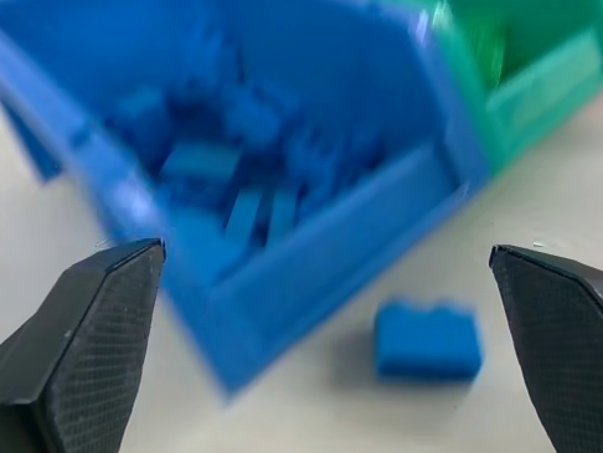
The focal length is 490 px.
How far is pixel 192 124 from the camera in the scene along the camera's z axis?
0.229 m

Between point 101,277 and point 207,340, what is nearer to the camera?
point 101,277

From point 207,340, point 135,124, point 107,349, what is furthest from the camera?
point 135,124

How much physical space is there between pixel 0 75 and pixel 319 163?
11.5cm

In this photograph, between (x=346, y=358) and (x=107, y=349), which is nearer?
(x=107, y=349)

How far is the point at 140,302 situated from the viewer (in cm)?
8.8

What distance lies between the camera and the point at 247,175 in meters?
0.206

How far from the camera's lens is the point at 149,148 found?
0.221m

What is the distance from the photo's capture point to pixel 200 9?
0.233 metres

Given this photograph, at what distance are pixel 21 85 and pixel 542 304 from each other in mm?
160

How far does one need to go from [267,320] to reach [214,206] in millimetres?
79

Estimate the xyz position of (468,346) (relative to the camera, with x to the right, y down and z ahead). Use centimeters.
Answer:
(5.3, 3.8, 15.4)

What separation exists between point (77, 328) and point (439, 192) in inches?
4.96

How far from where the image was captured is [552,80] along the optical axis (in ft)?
0.635

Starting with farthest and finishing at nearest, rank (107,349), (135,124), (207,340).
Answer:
(135,124)
(207,340)
(107,349)

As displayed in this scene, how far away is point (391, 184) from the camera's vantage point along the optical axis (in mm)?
154

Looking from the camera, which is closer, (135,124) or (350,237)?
(350,237)

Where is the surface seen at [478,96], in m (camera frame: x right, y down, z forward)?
(0.060, -0.045, 0.167)

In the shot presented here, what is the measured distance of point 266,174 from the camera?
0.205m

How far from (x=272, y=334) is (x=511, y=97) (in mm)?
122

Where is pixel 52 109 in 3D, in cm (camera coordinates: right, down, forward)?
(-7.5, -3.5, 14.5)

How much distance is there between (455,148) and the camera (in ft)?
0.535

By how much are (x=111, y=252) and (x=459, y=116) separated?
0.407 ft
